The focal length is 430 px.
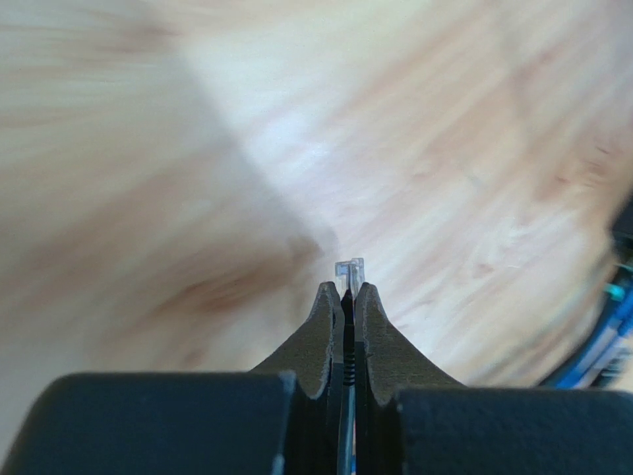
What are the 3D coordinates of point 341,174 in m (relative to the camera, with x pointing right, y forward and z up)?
(0.009, 0.156, 0.023)

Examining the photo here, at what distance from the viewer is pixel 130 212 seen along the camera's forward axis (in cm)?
12.5

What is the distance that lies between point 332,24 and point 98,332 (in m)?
0.12

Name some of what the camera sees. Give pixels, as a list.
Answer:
- clear plug (350,269)

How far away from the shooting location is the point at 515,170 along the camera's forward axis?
0.678 ft

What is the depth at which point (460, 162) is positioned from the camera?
0.19m

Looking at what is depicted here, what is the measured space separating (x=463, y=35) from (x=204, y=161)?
0.12m

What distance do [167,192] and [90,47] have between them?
40 millimetres

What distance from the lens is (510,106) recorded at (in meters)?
0.19

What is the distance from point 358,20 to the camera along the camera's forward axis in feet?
0.47

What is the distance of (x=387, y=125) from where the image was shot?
0.16 meters

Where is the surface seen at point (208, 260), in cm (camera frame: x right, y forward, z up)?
(-3.4, 14.0, -0.8)

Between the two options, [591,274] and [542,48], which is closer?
[542,48]

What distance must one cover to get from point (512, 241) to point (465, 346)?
62 mm

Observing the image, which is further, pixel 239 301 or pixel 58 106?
pixel 239 301

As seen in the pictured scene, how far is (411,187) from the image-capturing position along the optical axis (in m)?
0.17

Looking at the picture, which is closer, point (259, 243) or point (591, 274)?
point (259, 243)

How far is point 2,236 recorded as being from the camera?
112mm
